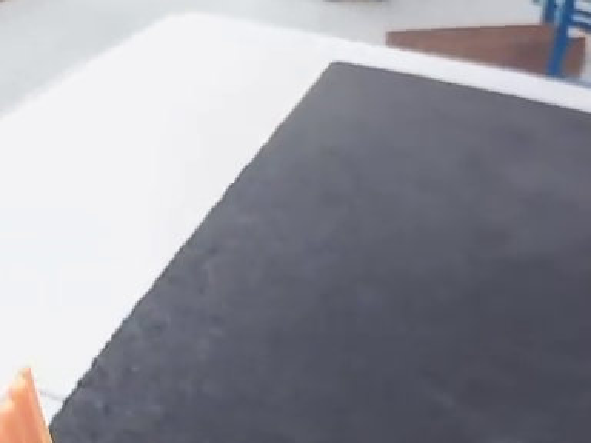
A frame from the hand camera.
Input: How far back from the lens is the point at (119, 193)?
Output: 64.5 cm.
Input: Can you tell if the point at (285, 374) is closer to the camera than the point at (210, 42)?
Output: Yes.
Input: In terms of distance from the camera, by what margin does the point at (16, 53) exceed the point at (66, 211)?
Output: 265.8 cm.
Input: In the actual world, the point at (66, 211) is how far from the point at (285, 374)?
Output: 25.3 cm.
